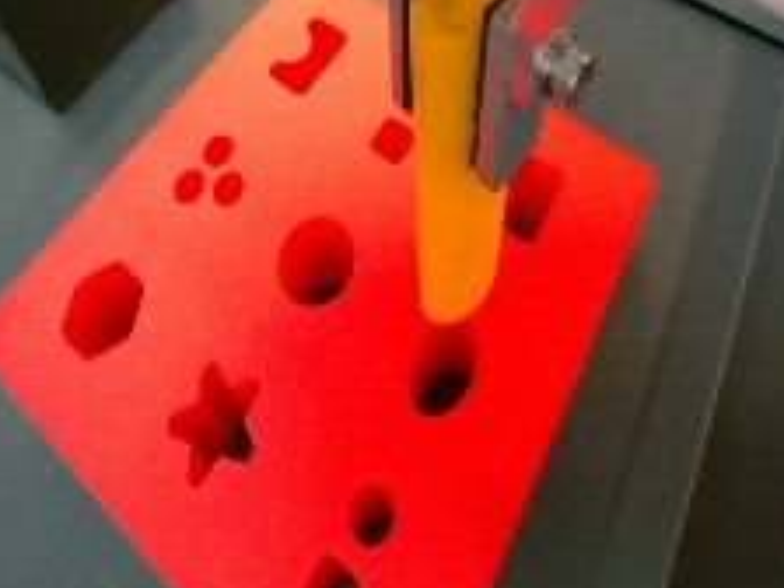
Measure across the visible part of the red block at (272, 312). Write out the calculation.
Actual span ≈ 22.6 cm
Endpoints: (90, 204), (538, 471)
Span in pixels = √((538 - 90)² + (471 - 204)²) = 522 px
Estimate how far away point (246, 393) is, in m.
0.228
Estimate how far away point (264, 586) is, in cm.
19.3
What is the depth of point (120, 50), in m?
0.379
